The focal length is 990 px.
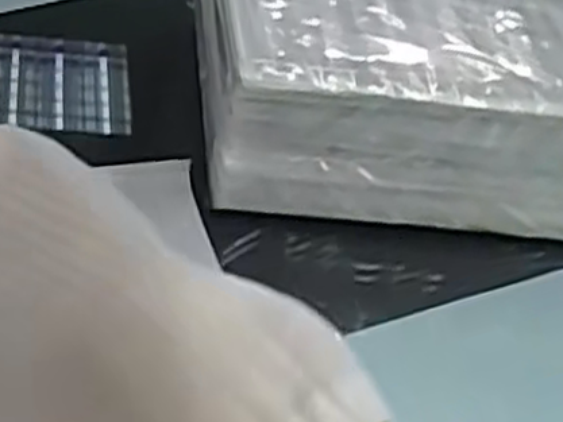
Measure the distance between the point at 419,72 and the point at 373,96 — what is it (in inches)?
1.48

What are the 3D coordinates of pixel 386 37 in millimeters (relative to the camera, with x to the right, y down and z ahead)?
(53, -90, 527)

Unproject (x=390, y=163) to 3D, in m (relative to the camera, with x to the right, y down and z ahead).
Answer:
(0.052, -0.024, 0.512)

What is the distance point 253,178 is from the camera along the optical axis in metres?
0.509

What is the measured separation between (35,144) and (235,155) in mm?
203

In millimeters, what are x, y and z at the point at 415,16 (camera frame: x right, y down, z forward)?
(67, -101, 528)

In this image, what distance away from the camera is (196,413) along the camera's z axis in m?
0.240

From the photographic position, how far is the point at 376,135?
495 millimetres

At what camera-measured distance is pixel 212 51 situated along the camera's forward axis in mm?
525

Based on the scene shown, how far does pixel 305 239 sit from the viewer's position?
54.1 centimetres

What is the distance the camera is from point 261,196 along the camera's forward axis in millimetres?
517

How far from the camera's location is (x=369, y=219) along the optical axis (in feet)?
1.764

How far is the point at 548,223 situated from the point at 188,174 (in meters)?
0.187

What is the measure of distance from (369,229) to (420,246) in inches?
1.20

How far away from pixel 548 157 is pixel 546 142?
10 millimetres

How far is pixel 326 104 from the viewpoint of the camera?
0.479 m

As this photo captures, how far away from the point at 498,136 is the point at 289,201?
0.344ft

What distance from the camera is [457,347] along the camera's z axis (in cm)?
58.8
